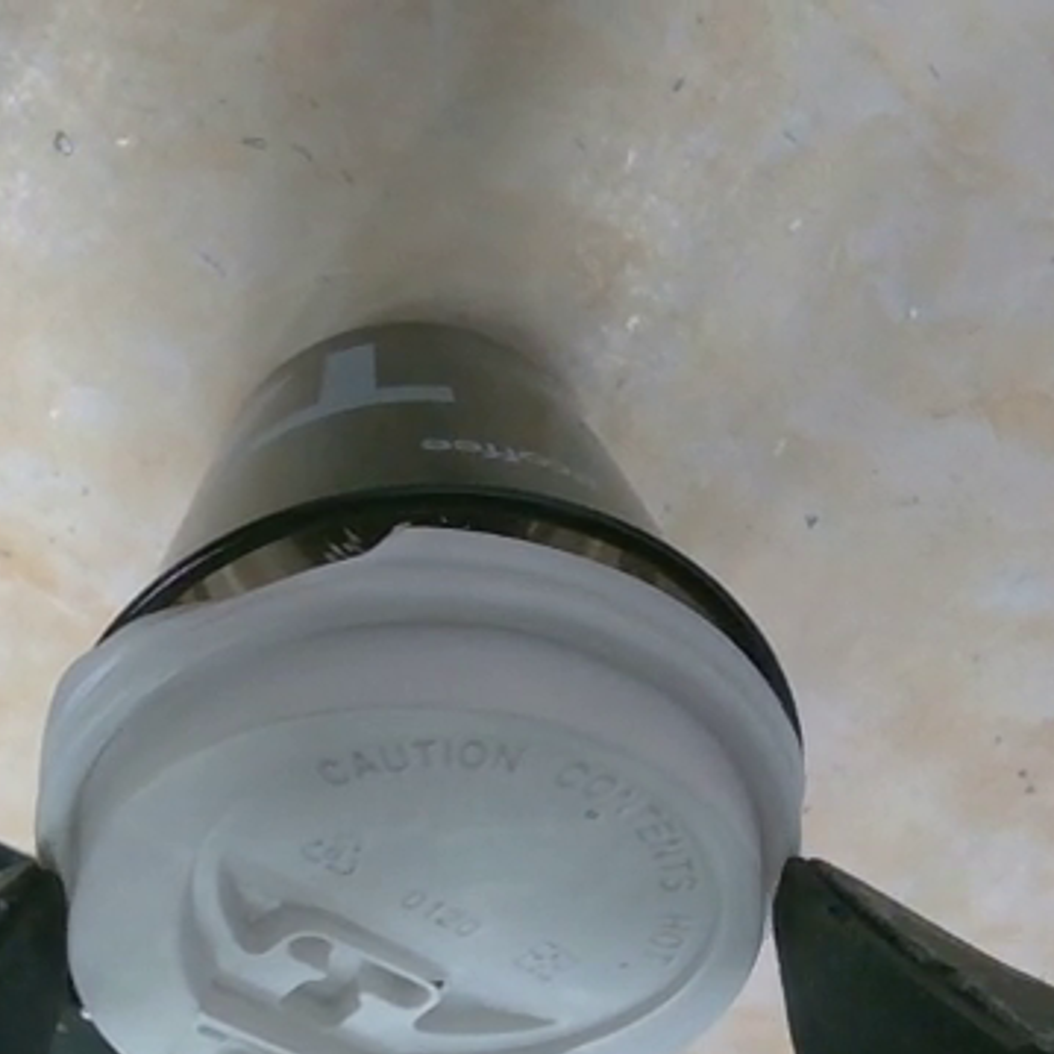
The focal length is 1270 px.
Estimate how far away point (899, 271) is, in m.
0.210
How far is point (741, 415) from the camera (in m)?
0.223
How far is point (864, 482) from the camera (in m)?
0.232
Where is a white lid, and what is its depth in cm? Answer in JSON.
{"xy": [430, 776], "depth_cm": 12.2}
